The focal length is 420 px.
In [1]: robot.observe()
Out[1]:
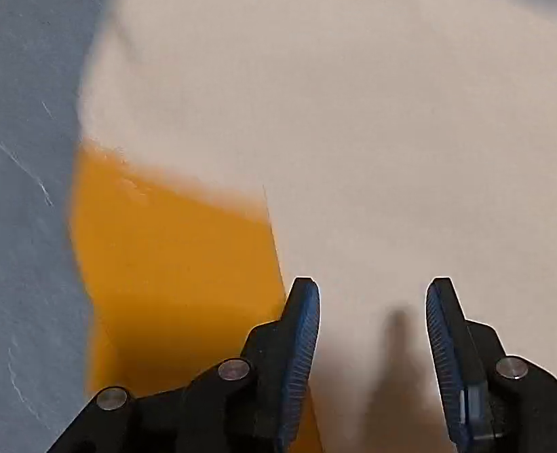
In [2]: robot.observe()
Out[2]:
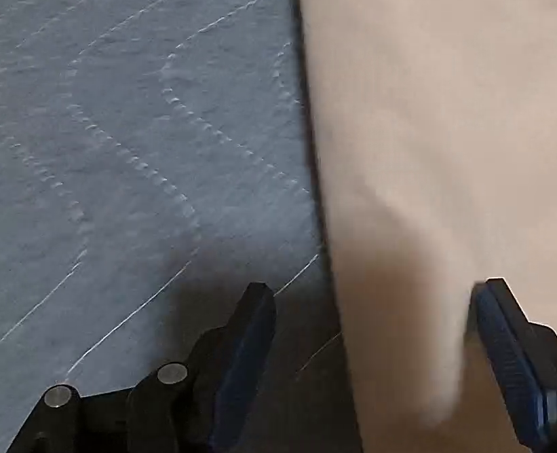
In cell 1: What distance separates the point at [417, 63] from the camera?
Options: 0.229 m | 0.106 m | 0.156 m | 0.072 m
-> 0.229 m
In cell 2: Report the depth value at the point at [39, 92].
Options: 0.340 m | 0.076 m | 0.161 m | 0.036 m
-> 0.161 m
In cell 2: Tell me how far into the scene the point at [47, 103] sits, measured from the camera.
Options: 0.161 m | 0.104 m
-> 0.161 m
